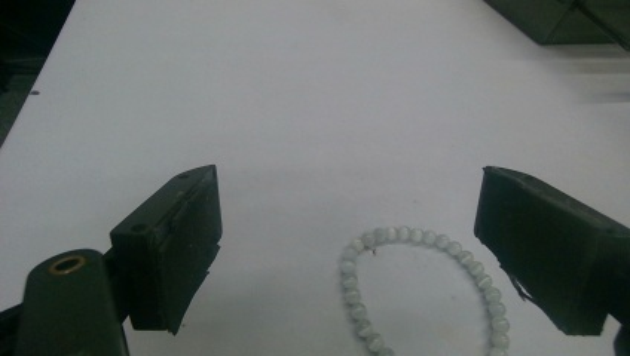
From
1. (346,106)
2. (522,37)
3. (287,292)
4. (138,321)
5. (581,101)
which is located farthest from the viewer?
(522,37)

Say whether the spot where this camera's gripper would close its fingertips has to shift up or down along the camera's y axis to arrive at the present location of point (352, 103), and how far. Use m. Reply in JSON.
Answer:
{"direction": "up", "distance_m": 0.050}

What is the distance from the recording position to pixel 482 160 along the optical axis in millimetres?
186

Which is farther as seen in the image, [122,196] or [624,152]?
[624,152]

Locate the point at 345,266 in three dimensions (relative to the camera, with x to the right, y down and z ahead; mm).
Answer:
(13, 37, 135)

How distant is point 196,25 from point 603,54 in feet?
1.210

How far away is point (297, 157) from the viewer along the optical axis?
0.556ft

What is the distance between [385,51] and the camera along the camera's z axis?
0.831 feet

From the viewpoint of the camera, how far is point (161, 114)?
178 millimetres

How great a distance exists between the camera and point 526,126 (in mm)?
213

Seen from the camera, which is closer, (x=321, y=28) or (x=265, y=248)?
(x=265, y=248)

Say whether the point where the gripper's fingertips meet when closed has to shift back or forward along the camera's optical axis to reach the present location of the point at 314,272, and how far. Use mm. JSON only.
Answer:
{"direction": "forward", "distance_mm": 20}

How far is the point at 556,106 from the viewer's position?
0.235 metres

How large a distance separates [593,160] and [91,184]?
28.1 cm

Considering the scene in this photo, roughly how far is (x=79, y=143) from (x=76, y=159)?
0.011 metres

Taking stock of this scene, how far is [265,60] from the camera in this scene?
22.4 cm

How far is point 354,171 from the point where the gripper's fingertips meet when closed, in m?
0.059

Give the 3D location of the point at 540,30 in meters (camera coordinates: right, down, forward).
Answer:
(0.205, -0.135, 0.291)

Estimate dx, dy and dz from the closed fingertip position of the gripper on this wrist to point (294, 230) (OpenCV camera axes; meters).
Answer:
(-0.019, 0.021, 0.031)

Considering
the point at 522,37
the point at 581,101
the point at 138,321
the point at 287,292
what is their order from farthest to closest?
the point at 522,37
the point at 581,101
the point at 287,292
the point at 138,321

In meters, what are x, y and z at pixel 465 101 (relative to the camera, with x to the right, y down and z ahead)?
(0.105, -0.053, 0.223)

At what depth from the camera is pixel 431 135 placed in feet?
0.639

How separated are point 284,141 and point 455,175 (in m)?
0.095

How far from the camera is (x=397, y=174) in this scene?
171 mm

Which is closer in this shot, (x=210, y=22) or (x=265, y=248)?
(x=265, y=248)

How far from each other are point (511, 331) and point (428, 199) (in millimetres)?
65

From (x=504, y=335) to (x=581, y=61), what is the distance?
28.8cm
